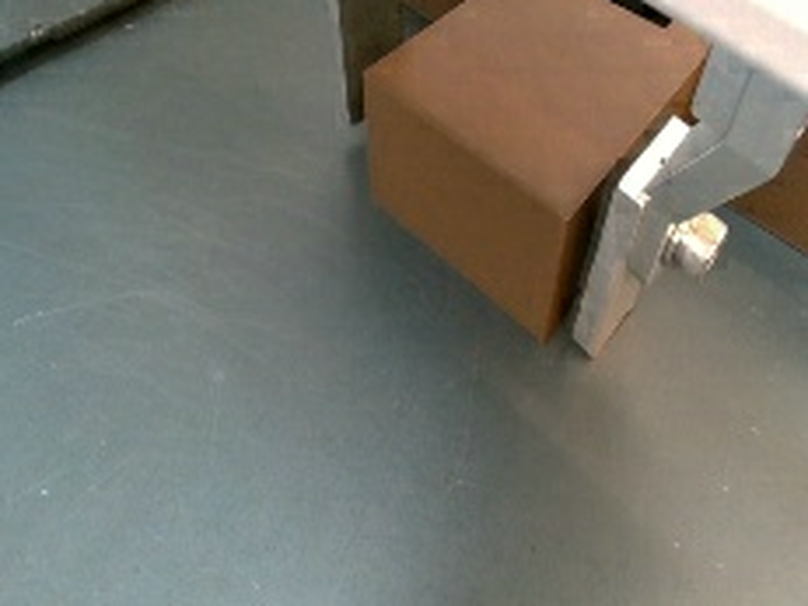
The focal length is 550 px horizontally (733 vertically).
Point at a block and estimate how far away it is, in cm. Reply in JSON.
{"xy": [494, 131], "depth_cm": 12.3}
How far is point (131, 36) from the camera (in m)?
0.199
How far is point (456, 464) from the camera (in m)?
0.115
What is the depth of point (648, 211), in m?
0.111
